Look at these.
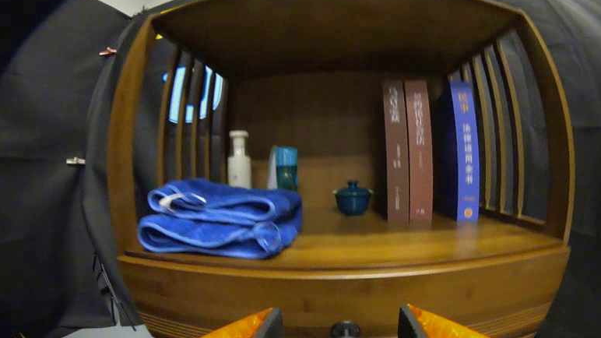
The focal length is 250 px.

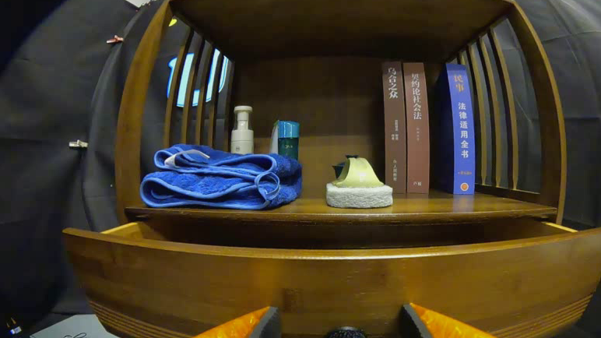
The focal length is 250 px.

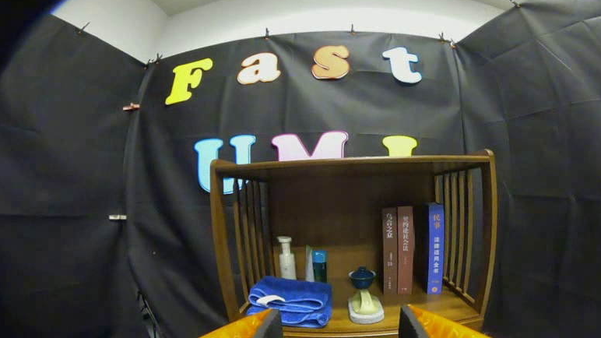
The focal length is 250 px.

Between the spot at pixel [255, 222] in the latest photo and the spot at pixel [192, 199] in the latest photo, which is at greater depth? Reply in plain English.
My answer is the spot at pixel [192, 199] in the latest photo.
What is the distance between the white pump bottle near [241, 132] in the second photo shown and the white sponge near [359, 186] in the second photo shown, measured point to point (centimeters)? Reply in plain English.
Estimated: 30.3 centimeters.
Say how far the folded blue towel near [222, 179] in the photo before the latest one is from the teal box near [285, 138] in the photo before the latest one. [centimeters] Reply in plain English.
Around 22.1 centimeters, point to point.
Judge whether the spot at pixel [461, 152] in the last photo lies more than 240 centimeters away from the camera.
No
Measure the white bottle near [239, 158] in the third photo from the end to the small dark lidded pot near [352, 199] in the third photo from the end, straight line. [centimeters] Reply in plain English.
roughly 22.6 centimeters
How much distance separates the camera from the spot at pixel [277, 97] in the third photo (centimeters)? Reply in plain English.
It's about 121.8 centimeters away.
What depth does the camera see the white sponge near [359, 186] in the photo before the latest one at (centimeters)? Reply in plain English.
It's 27.2 centimeters away.
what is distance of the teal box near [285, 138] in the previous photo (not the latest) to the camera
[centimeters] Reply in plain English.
Its depth is about 47.5 centimeters.
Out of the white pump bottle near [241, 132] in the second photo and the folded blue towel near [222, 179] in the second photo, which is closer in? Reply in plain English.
The folded blue towel sits closer.
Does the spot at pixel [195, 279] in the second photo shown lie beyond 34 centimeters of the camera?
No
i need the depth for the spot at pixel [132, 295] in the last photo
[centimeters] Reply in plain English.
It's roughly 104.9 centimeters from the lens.
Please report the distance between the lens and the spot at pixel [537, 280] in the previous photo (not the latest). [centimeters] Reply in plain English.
About 10.6 centimeters from the camera.
